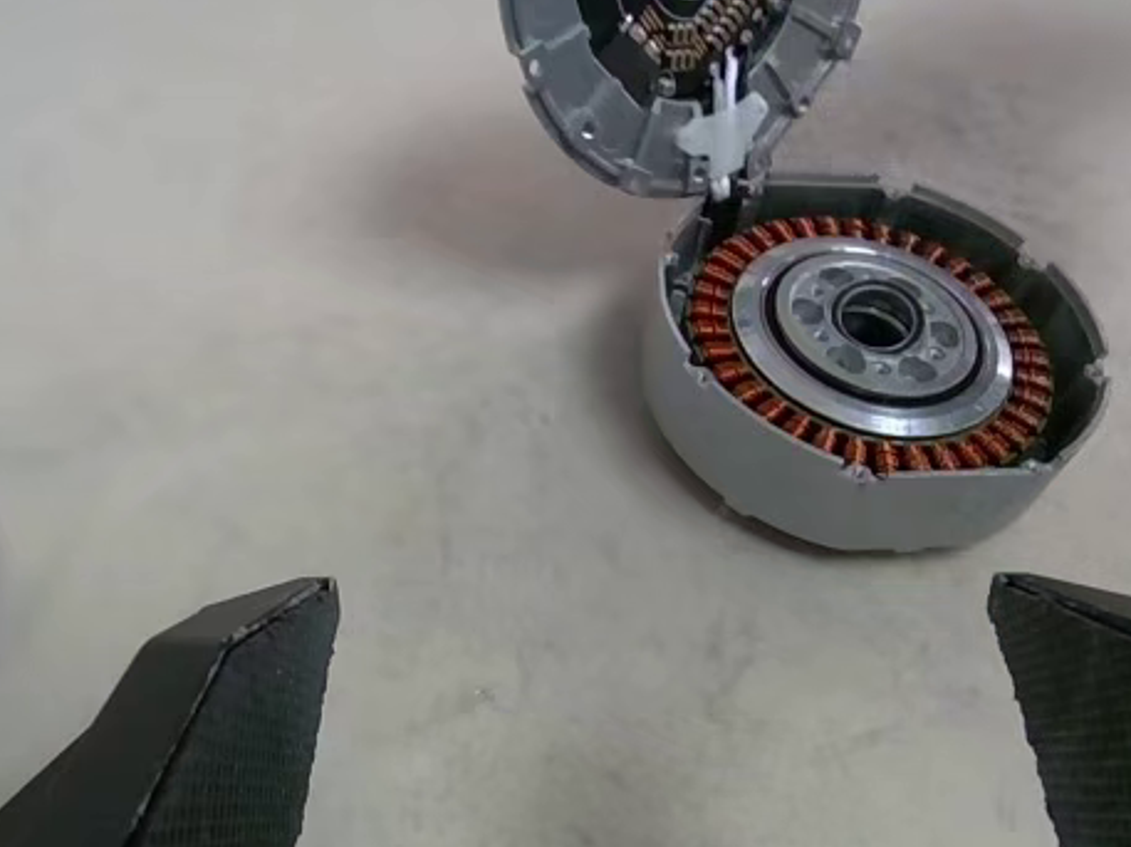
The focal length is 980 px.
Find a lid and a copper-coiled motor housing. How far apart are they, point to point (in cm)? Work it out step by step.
Lid: at (671, 43), depth ≈ 19.7 cm
Copper-coiled motor housing: at (909, 429), depth ≈ 18.9 cm
Offset across the image ≈ 9.2 cm
Depth offset = 19.7 - 18.9 = 0.8 cm
Total distance = sqrt(offset across the image^2 + depth offset^2) = sqrt(9.2^2 + 0.8^2) = 9.2 cm
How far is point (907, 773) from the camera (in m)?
0.173
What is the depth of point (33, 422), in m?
0.198
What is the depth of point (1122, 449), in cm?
22.8
